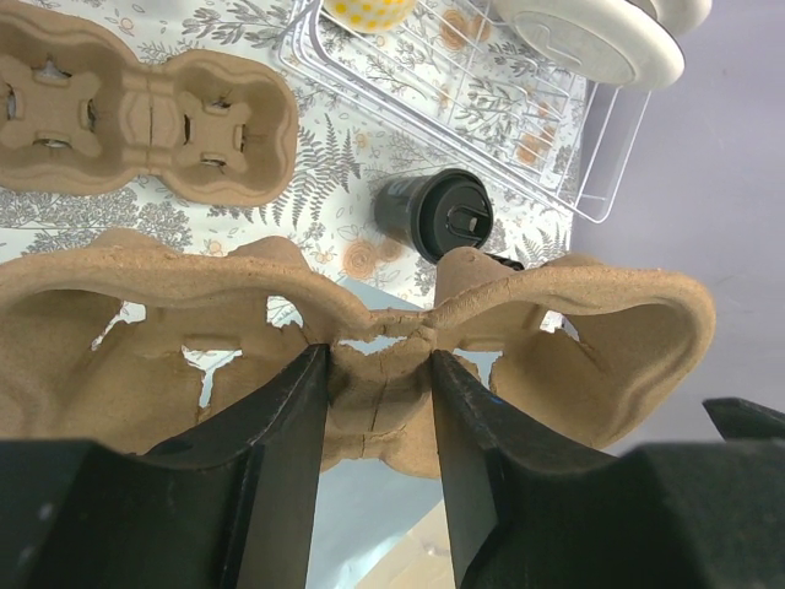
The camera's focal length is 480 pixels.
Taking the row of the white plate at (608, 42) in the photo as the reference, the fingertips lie below it.
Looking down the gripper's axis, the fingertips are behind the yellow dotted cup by 37.3 cm.
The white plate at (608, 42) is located 40.9 cm from the end effector's fingertips.
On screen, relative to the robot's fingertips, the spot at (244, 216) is higher.
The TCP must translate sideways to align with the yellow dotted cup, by 0.8 cm to the left.
